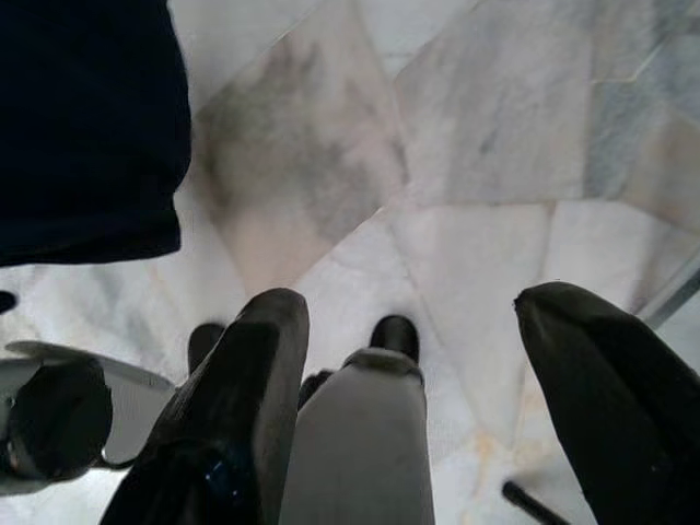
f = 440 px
How far is the spot at (252,256) from me, looking through this camera?
Options: 42.8cm | 65.4cm
=> 65.4cm
How far is the marble floor located at (471,141) away from the spot at (439,69)?
Options: 18.6cm | 11.4cm
=> 11.4cm
Let me know the depth of the spot at (643,281).
Options: 38.7cm | 59.6cm | 25.1cm | 91.8cm
=> 59.6cm
If I drew a straight line from the spot at (454,473) to the spot at (555,45), how long would it be?
Options: 33.3cm | 61.9cm
=> 61.9cm
Can you tell how far the spot at (602,211) is from the camera?
Options: 60.6cm | 33.4cm | 18.4cm | 10.1cm
=> 60.6cm
What's the depth to the marble floor located at (471,141)?
Options: 62.3cm | 22.5cm | 37.4cm
=> 62.3cm
